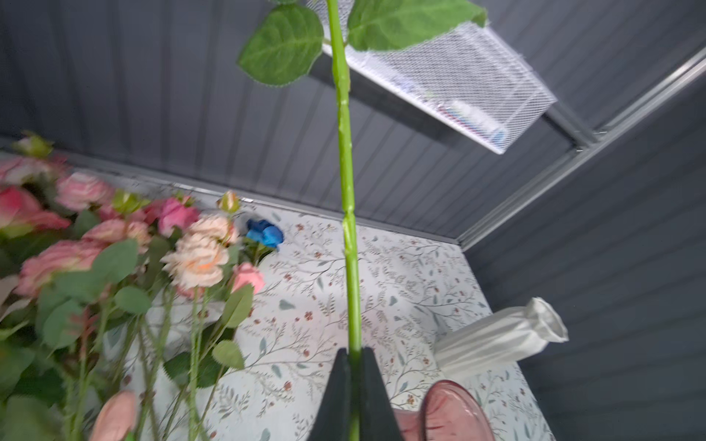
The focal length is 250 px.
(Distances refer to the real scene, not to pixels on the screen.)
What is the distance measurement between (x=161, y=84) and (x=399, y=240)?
61.8 cm

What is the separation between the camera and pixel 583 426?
598 mm

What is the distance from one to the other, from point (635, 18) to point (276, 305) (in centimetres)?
80.9

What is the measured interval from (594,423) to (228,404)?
80.9 cm

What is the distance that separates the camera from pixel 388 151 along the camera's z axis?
1.888 feet

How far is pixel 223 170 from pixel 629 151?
960mm

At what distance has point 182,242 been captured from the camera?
1.062 ft

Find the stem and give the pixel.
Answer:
[345, 183]

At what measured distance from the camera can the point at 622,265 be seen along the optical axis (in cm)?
58.4

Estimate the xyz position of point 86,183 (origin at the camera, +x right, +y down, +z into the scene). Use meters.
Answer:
(-0.364, -0.048, 0.337)

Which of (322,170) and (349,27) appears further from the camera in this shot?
(322,170)

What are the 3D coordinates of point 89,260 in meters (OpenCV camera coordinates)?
(-0.286, 0.040, 0.267)

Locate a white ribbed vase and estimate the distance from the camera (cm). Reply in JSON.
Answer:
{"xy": [501, 337], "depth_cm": 44.1}

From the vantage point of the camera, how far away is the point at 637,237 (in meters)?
0.57

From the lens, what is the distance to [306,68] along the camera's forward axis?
10.6 centimetres

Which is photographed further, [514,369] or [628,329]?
[514,369]

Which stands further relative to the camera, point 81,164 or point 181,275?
point 81,164

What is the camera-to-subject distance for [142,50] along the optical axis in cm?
35.3

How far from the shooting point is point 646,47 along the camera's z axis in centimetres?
49.4
